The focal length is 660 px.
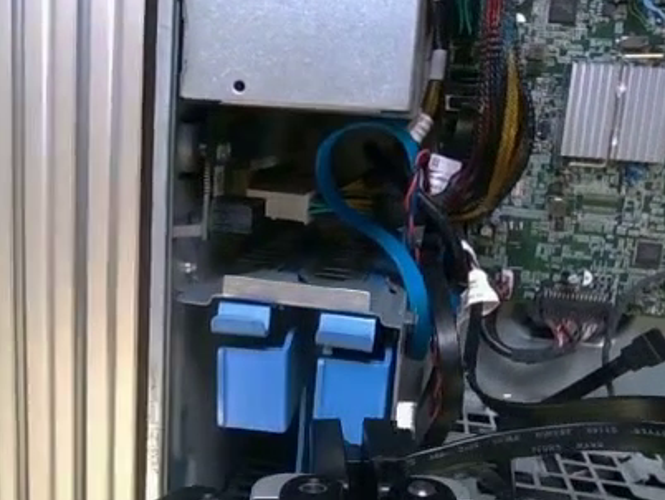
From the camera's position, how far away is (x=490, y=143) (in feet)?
0.78

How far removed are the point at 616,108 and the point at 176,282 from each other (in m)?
0.20

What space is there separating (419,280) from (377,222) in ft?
0.09

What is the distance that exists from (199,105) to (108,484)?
0.29 metres

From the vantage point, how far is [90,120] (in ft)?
1.16

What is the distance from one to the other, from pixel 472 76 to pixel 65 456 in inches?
12.51

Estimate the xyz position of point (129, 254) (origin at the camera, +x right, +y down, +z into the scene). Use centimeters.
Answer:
(-11.4, 0.2, 36.2)

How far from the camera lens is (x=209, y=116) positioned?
7.81 inches

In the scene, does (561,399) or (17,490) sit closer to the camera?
(561,399)

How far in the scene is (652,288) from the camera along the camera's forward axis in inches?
12.12

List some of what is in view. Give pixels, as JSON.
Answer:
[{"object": "flat black cable", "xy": [596, 434]}]

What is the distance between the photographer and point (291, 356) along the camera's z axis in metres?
0.20

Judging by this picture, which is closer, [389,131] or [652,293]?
[389,131]

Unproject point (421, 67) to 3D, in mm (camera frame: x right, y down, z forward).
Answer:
(24, -50, 179)

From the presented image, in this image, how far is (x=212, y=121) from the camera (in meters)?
0.20

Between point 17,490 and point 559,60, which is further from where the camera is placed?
point 17,490

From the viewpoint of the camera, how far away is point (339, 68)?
168 millimetres

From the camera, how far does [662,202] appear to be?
0.30 metres
